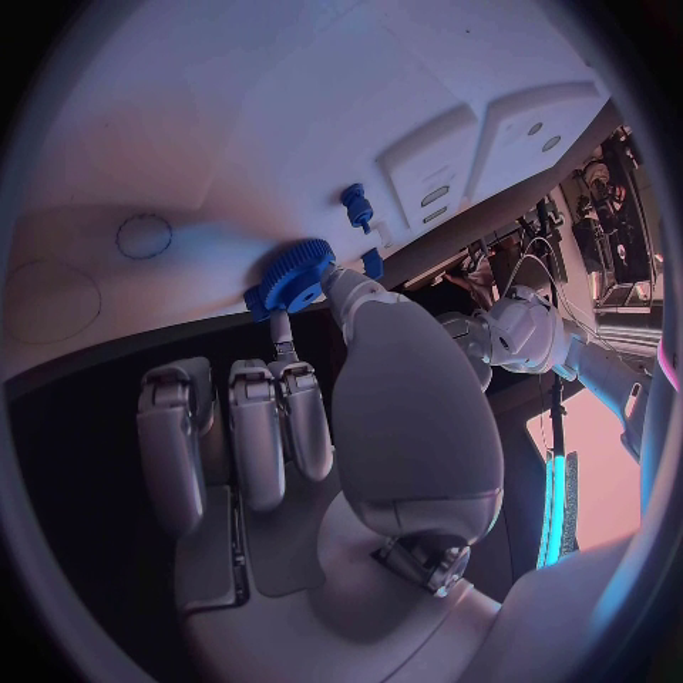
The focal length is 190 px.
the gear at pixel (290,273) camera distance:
12.9cm
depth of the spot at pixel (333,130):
5.5cm
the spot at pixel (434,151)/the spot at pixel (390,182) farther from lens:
The spot at pixel (390,182)
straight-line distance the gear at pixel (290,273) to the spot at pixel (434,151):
10.7cm
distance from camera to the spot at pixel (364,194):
10.2cm
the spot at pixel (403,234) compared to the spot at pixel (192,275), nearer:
The spot at pixel (192,275)
